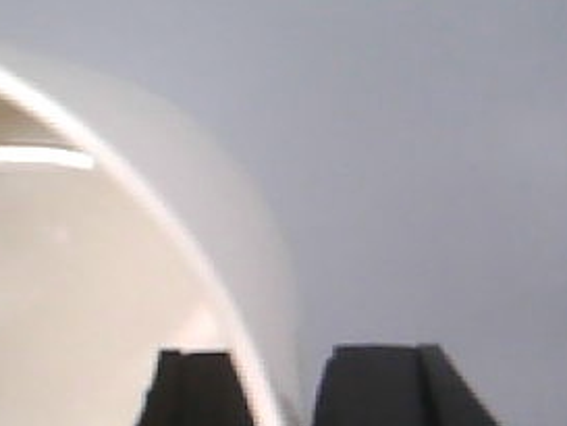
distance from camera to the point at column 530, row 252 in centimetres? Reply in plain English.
Around 119.9 cm.
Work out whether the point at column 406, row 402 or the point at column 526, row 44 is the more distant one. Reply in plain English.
The point at column 526, row 44 is further away.
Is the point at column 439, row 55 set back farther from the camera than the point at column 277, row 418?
yes
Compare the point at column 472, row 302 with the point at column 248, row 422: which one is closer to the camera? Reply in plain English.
The point at column 248, row 422 is nearer the lens.
